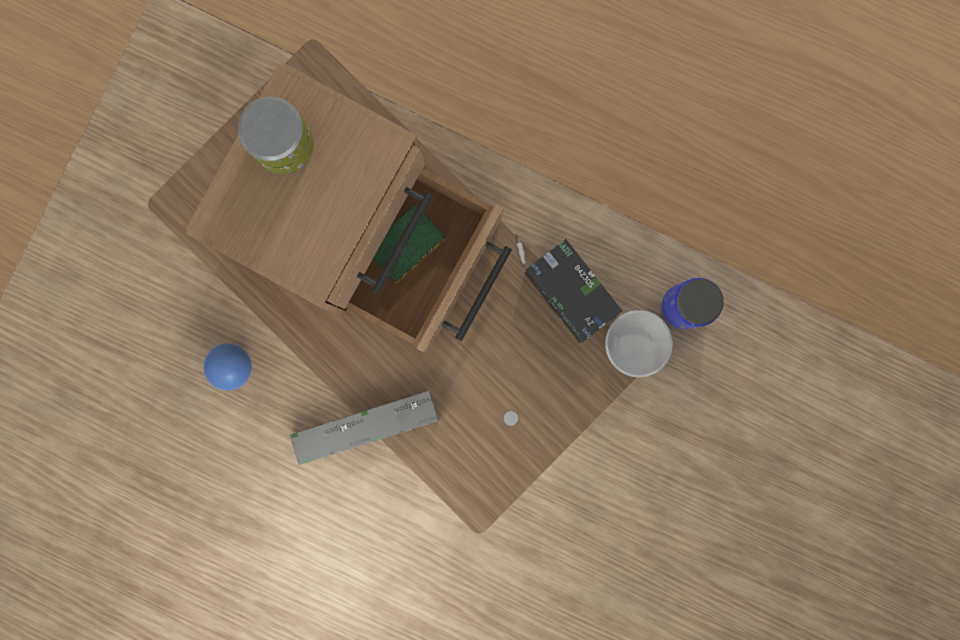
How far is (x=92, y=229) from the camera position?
1.844 m

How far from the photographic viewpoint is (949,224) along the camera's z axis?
2.499 metres

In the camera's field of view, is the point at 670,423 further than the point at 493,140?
No

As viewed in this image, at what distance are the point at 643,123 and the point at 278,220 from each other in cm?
111.9

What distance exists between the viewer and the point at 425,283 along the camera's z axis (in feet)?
6.005

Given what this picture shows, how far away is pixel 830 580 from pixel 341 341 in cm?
77.3

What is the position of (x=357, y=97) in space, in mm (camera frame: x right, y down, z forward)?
(-176, -320, 1850)

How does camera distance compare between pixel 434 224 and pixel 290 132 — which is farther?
pixel 434 224

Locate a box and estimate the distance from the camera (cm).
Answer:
(572, 291), 176.9 cm

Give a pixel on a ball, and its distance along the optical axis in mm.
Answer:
(227, 366), 1771 mm

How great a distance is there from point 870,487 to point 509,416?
0.523 meters

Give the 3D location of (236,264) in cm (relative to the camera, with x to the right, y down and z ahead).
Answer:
(-34.8, -7.9, 184.2)

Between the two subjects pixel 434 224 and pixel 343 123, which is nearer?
pixel 343 123

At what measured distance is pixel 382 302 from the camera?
182.9 centimetres

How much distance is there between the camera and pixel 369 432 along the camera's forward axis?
5.890ft

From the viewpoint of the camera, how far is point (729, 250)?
8.193 feet

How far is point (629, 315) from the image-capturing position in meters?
1.813

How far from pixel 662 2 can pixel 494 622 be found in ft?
4.262

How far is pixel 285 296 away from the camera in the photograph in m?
1.840
